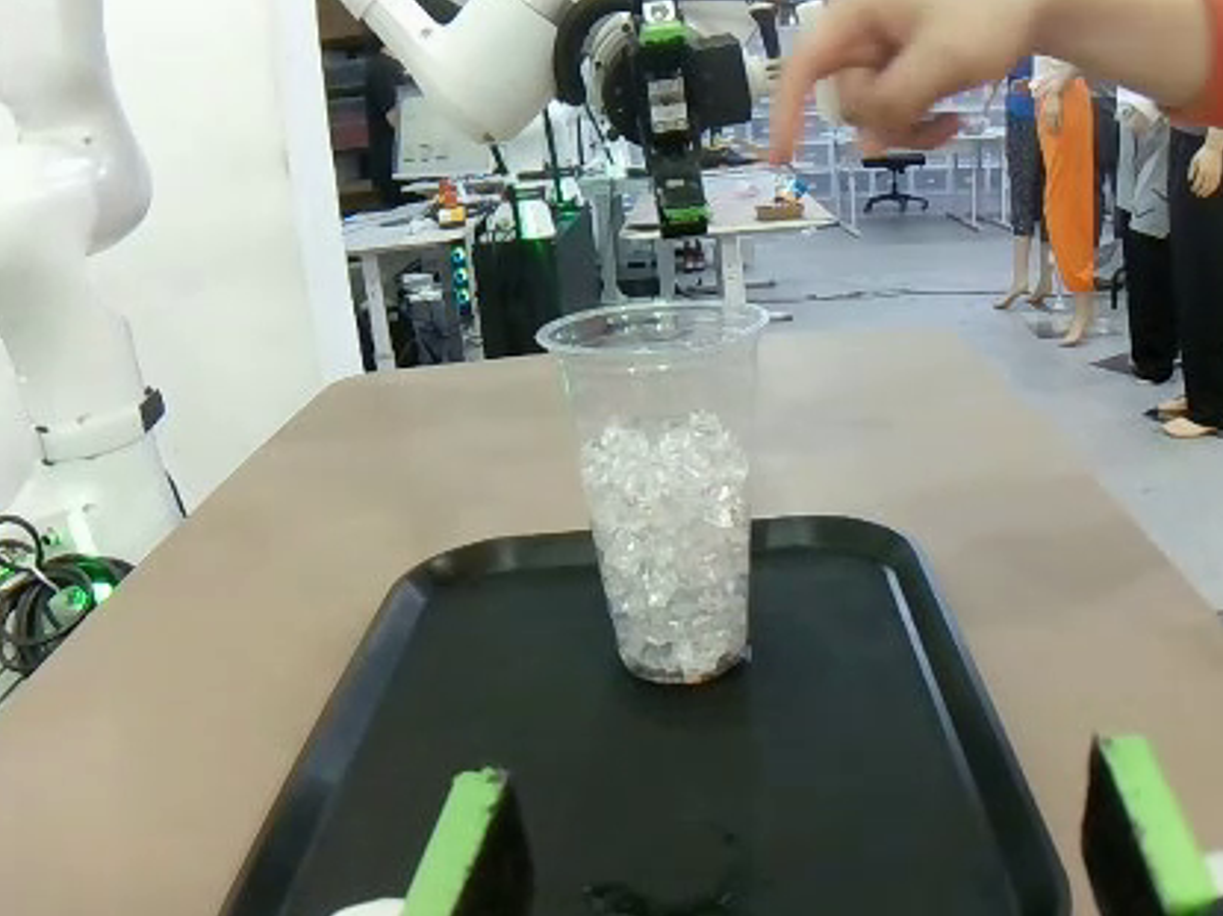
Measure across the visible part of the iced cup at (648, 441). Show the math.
Real size ≈ 15.2 cm
Edges: (639, 674), (655, 300)
Size in the image = √((655 − 639)² + (674 − 300)²) = 374 px
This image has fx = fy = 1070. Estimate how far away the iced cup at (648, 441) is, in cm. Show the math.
Distance = focal length × real size / size in the image = 1070 × 15.2 / 374 = 43.5 cm
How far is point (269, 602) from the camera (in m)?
0.533
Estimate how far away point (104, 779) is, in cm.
38.1
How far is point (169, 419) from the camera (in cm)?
187.3
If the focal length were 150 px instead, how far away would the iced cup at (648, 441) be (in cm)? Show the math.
Distance = focal length × real size / size in the image = 150 × 15.2 / 374 = 6.1 cm
